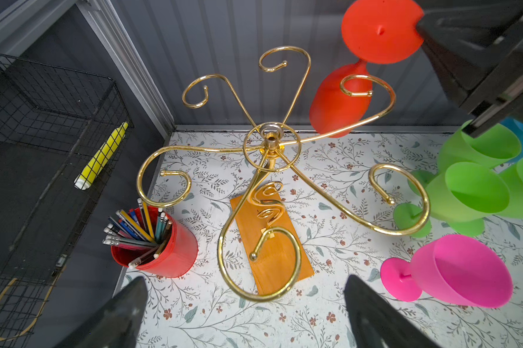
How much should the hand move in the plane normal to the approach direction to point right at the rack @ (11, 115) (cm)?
left 32.6 centimetres and up 3.2 centimetres

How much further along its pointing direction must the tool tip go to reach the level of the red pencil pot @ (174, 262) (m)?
approximately 0.204 metres

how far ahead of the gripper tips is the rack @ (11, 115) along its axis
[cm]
approximately 22.8 centimetres

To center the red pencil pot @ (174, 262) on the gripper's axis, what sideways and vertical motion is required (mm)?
left 129 millimetres and down 219 millimetres

